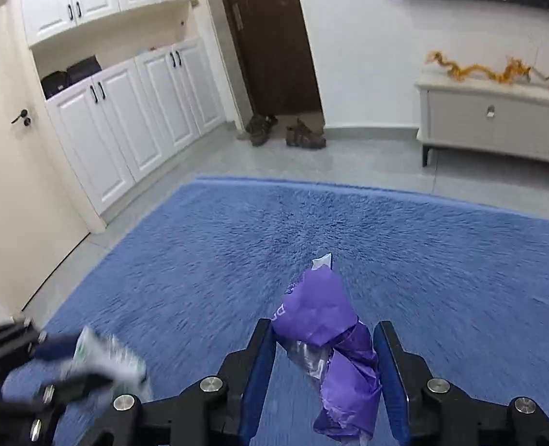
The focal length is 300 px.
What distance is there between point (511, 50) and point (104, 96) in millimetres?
2308

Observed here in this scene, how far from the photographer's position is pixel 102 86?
1588mm

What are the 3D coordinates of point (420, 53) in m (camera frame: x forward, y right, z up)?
(1.179, 0.673, 0.865)

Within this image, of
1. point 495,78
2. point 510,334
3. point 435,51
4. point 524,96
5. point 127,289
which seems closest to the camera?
point 510,334

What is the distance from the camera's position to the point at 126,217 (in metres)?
1.827

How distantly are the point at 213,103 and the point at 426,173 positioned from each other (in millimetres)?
1948

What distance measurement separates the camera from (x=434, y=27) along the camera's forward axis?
1050mm

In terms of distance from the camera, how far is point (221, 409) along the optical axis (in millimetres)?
68

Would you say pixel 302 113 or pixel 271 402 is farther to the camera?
pixel 302 113

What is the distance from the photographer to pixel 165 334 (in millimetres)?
251

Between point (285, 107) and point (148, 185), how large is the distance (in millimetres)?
1316

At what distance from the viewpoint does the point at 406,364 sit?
0.260 feet

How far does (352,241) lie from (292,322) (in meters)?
0.187

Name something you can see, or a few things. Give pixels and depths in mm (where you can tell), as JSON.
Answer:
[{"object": "rug", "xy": [416, 252], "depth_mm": 243}, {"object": "dark door", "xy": [266, 20], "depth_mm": 2055}, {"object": "crumpled purple wrapper", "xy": [319, 315]}, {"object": "white wrapper", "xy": [109, 353], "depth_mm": 150}]

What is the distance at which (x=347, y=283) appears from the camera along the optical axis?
0.782 feet

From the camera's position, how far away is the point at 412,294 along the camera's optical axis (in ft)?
0.686

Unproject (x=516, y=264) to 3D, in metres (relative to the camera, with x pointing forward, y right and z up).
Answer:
(0.193, 0.207, -0.032)

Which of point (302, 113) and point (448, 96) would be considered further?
point (302, 113)
